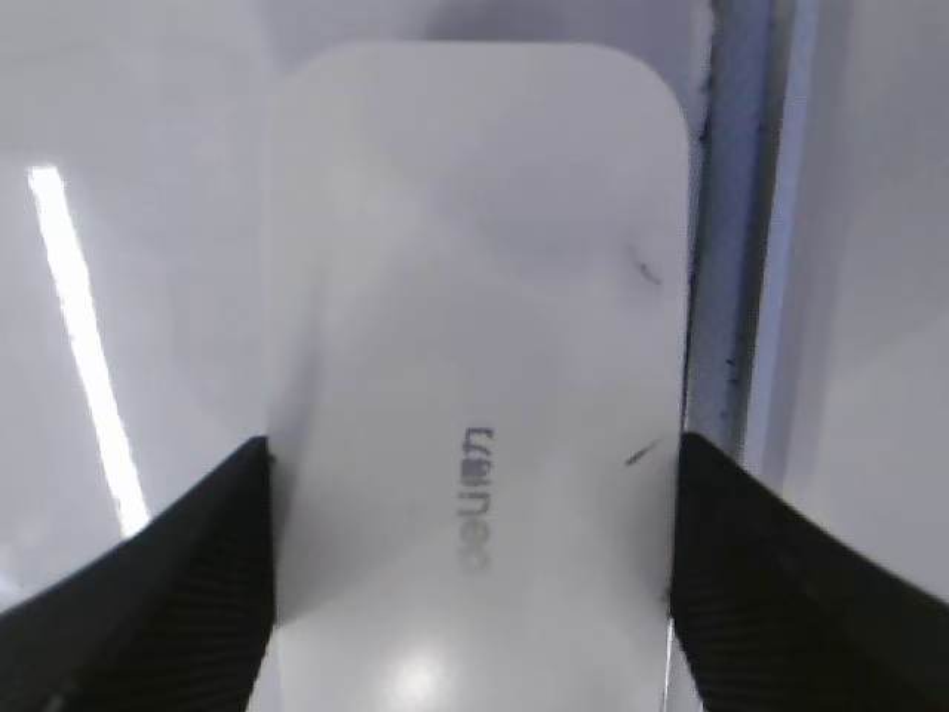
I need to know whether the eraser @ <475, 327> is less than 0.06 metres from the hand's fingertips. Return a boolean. true
